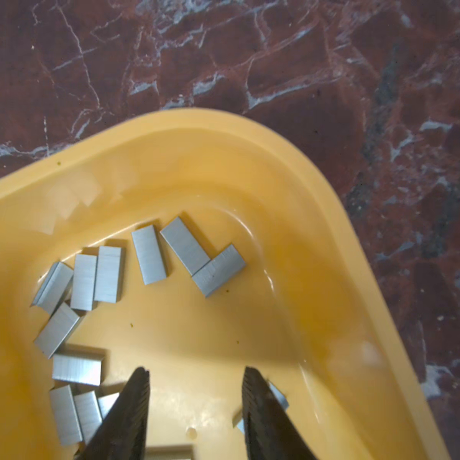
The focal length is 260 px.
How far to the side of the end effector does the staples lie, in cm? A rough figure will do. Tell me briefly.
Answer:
Maybe 2 cm to the left.
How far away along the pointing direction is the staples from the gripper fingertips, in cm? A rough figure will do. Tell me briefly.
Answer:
Around 5 cm forward.
